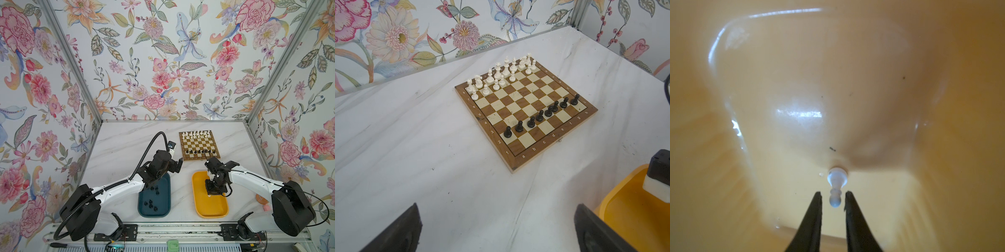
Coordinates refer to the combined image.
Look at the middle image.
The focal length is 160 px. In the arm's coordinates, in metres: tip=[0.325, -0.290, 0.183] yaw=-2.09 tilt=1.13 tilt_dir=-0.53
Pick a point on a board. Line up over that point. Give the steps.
Board: pixel (526, 111)
Going straight down, the gripper lands at: (494, 241)
Offset right in the picture: about 0.069 m
Offset up in the picture: about 0.218 m
Picture right, in the arm's axes = (cos(yaw), sin(yaw)) = (cos(-2.09), sin(-2.09)) = (-0.496, -0.868)
Picture up, in the arm's axes = (-sin(yaw), cos(yaw)) = (0.868, -0.496)
Move = offset right * picture right + offset up * picture up = 0.069 * (-0.496, -0.868) + 0.218 * (0.868, -0.496) = (0.155, -0.168) m
Target = tip + move = (0.325, -0.290) + (0.155, -0.168) = (0.480, -0.458) m
Length of the move = sqrt(0.155^2 + (-0.168)^2) = 0.229 m
Lined up before the move (within 0.02 m)? 0.229 >= 0.02, so no
